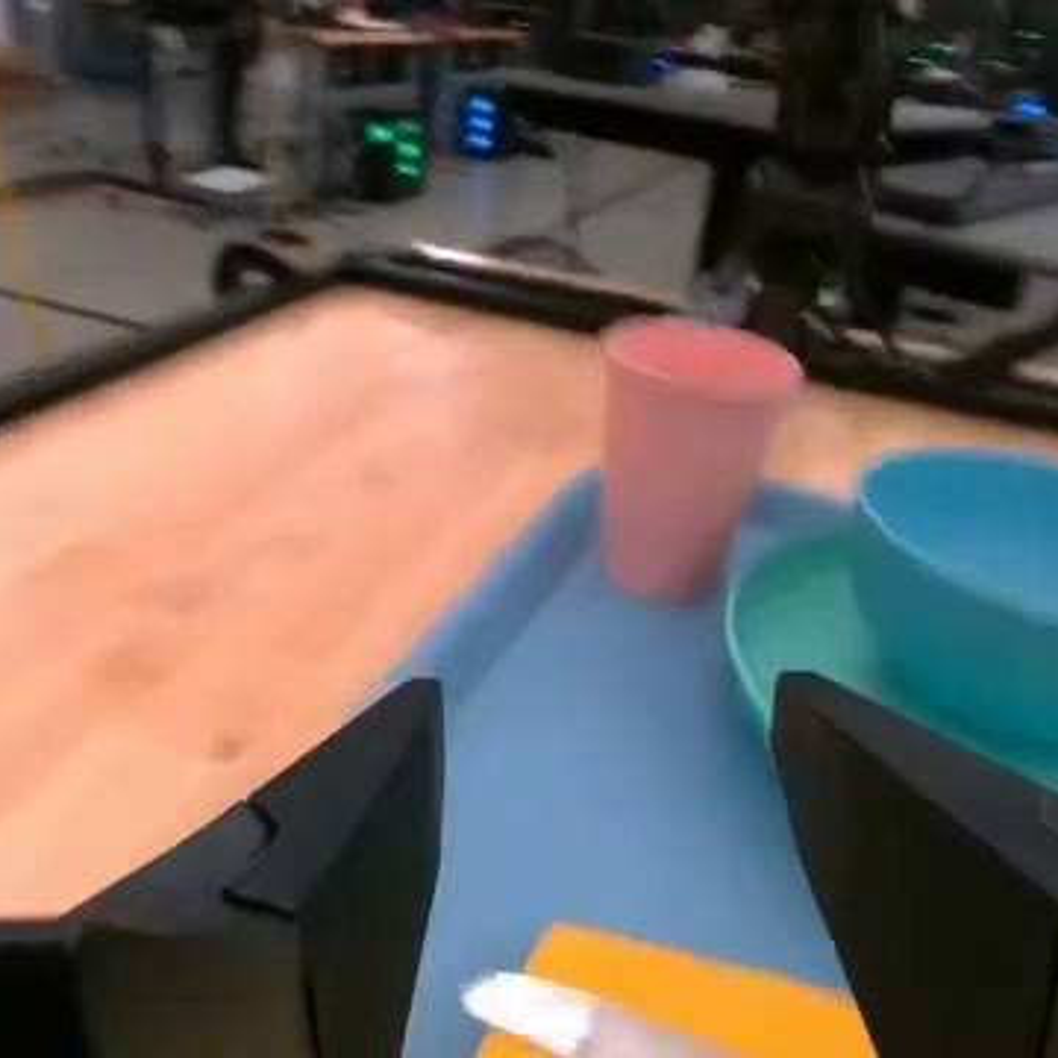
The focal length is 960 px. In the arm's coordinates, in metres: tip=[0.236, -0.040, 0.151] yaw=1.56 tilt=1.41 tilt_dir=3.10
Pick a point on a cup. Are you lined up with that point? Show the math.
Cup: at (692, 456)
Spot straight below the gripper: below the picture
Offset right in the picture ≈ 0.077 m
Offset up in the picture ≈ 0.275 m
Picture right, in the arm's axes = (cos(yaw), sin(yaw)) = (cos(1.56), sin(1.56)) = (0.011, 1.000)
Picture up, in the arm's axes = (-sin(yaw), cos(yaw)) = (-1.000, 0.011)
Move = offset right * picture right + offset up * picture up = 0.077 * (0.011, 1.000) + 0.275 * (-1.000, 0.011) = (-0.274, 0.080) m
New position = tip + move = (0.236, -0.040) + (-0.274, 0.080) = (-0.038, 0.040) m
Distance to move = sqrt((-0.274)^2 + 0.080^2) = 0.285 m
Lined up (within 0.02 m)? 0.285 >= 0.02, so no
